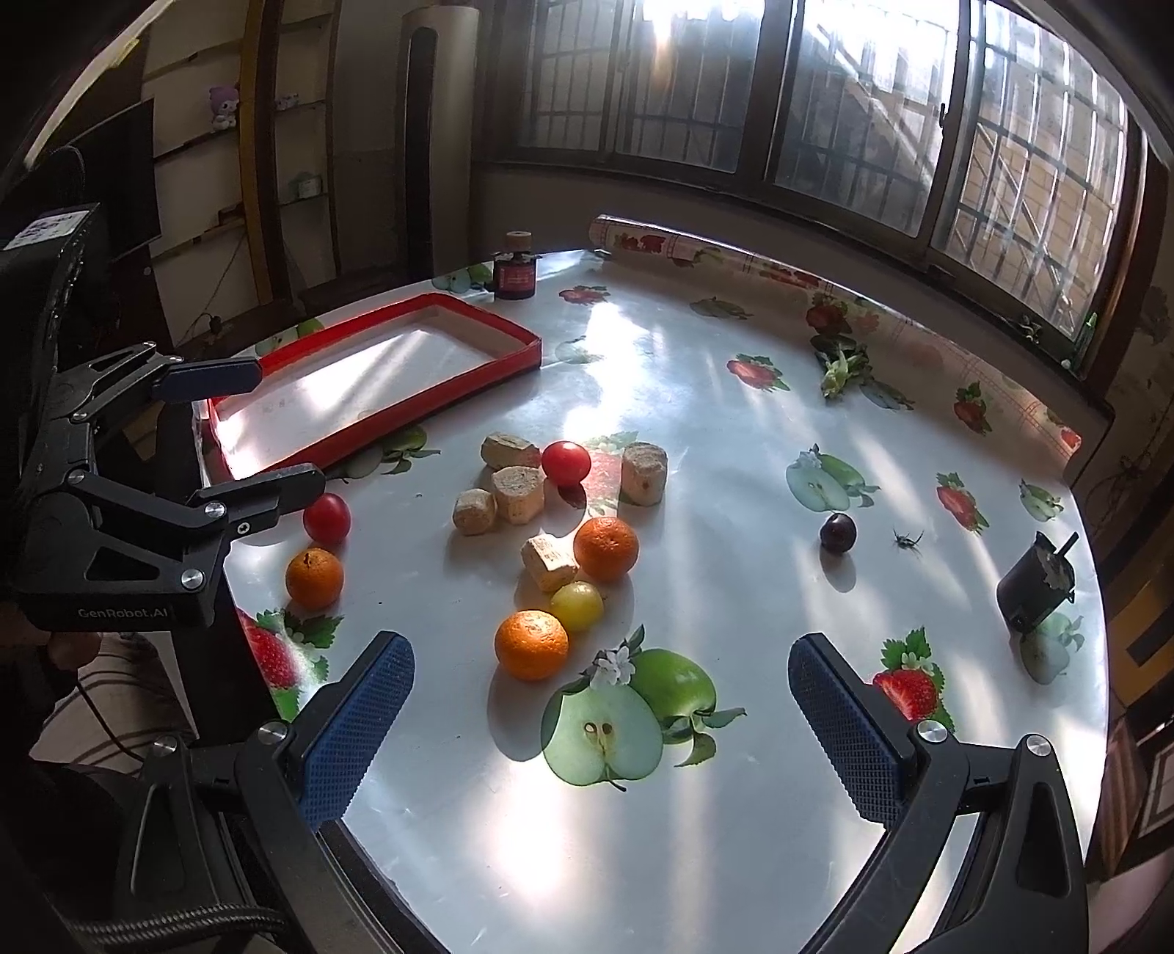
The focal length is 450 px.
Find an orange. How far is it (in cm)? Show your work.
Position in the image: (532, 643)
Opposite edges: (494, 645), (568, 645)
Span in pixels = 568 - 494 = 74 px
Real span ≈ 3.5 cm
Depth = focal length × real span / span in pixels = 450 × 3.5 / 74 = 21.3 cm
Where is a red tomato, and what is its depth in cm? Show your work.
Position in the image: (564, 461)
Opposite edges: (541, 463), (591, 463)
Span in pixels = 591 - 541 = 50 px
Real span ≈ 3.3 cm
Depth = focal length × real span / span in pixels = 450 × 3.3 / 50 = 29.7 cm
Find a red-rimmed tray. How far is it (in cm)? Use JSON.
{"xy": [381, 369], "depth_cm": 40.1}
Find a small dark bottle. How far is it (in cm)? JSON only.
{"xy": [515, 266], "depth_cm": 52.6}
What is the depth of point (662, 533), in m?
0.291
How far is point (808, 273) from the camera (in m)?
0.532
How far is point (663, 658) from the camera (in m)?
0.229
